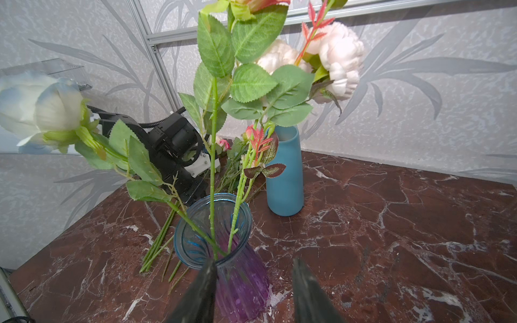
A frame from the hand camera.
The end-effector-frame vertical offset from the gripper line to the blue-white rose seen at (40,101) comes out to 6.1 centimeters up.
In the gripper's forward direction, the gap from the tips to the blue-white rose seen at (40,101) measures 10.5 centimeters.
To line up with the teal cylinder vase seen at (284,187), the gripper must shift right.
The arm's lateral step to align the jaws with the blue-white rose seen at (40,101) is 18.2 centimeters to the left.
